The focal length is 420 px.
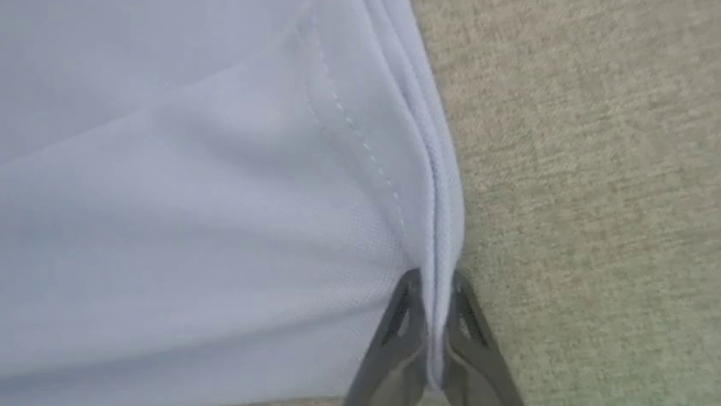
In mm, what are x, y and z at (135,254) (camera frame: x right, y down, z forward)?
(-58, 14, 117)

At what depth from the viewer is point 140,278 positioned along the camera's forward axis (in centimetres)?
11.6

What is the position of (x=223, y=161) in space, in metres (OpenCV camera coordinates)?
(-0.033, -0.010, 0.109)

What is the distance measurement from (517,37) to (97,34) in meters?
0.110

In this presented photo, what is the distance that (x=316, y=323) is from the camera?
0.101 meters

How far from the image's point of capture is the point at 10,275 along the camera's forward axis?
128 millimetres

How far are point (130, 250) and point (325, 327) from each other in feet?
0.185

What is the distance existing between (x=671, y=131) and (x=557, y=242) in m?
0.031

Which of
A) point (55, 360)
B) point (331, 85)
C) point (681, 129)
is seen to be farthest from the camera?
point (55, 360)

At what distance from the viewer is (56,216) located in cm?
12.1

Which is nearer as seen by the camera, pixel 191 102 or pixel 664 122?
pixel 664 122

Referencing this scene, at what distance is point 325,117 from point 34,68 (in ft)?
0.296

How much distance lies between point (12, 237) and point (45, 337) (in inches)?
1.16

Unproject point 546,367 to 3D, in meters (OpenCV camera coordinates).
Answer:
(0.039, 0.035, 0.083)

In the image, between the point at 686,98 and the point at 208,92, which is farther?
the point at 208,92

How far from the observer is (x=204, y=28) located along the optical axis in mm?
116

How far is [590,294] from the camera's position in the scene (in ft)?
0.263

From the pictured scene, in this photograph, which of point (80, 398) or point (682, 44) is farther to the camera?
point (80, 398)

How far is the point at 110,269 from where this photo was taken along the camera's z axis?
0.119 meters

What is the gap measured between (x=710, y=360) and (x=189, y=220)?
0.120 m

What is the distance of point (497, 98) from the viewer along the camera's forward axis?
91mm

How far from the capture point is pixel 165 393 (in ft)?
0.374

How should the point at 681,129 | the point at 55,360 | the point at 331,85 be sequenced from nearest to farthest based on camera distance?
the point at 681,129, the point at 331,85, the point at 55,360
